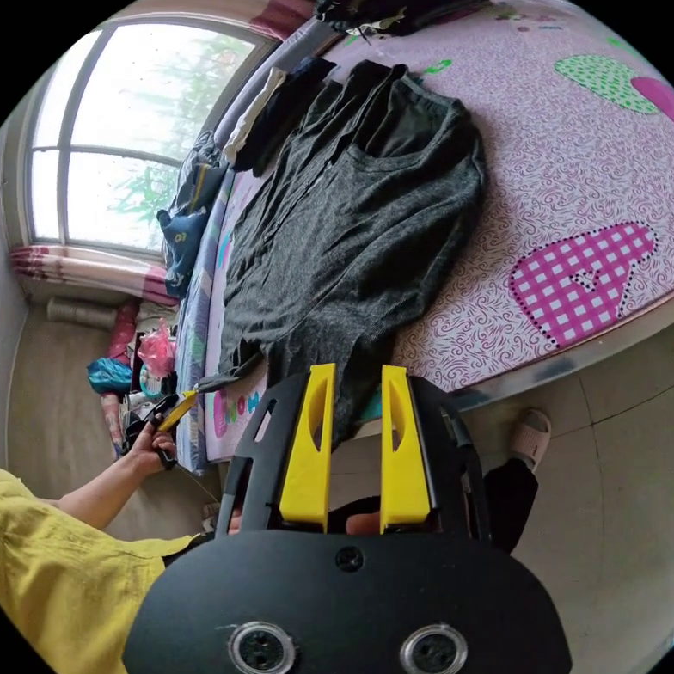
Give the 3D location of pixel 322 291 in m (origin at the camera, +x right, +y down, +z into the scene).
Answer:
(-0.014, -0.045, 0.234)

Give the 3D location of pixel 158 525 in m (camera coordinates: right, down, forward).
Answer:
(-1.982, 1.928, 1.671)

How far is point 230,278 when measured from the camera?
0.573 meters

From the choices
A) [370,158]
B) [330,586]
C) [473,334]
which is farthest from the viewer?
[370,158]

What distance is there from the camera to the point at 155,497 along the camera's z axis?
5.941 ft

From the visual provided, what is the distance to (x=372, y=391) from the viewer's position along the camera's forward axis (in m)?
0.181

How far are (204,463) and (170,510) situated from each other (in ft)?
7.874

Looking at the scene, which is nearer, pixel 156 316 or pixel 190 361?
pixel 190 361

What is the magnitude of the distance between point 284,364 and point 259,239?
292mm

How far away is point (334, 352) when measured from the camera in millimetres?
200

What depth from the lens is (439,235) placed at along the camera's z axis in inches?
5.61

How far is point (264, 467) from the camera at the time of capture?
0.066 metres

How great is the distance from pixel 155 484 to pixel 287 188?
3.002 m

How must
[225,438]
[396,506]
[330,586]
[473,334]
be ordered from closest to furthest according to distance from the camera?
[330,586] → [396,506] → [473,334] → [225,438]

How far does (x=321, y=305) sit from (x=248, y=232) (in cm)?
43.0

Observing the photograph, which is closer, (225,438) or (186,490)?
(225,438)

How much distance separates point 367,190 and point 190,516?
3124 millimetres

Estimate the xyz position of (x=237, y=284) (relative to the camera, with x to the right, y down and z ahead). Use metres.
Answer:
(-0.212, -0.114, 0.494)

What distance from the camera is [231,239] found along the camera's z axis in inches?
26.90

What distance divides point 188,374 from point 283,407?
0.751 m

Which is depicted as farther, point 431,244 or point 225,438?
point 225,438

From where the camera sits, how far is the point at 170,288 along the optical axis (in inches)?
43.73

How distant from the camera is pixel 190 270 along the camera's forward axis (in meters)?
1.099
